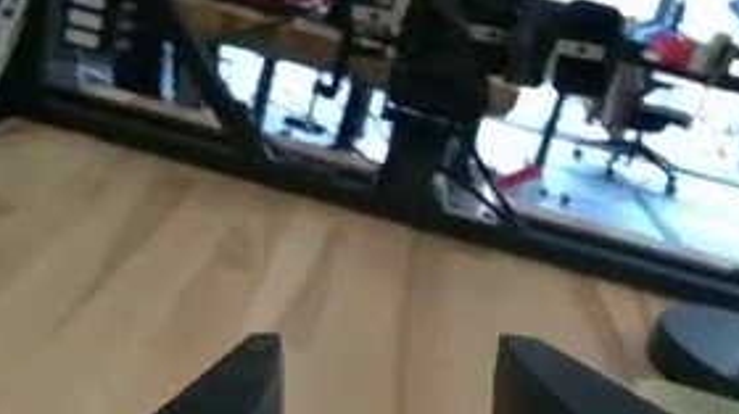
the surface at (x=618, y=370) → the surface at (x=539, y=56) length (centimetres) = 22
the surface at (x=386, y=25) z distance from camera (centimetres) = 60
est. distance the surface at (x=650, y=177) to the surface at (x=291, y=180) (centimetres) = 445
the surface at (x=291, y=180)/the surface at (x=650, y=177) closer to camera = surface at (x=291, y=180)
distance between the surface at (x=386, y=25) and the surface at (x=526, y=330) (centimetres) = 24
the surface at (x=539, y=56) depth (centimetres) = 58
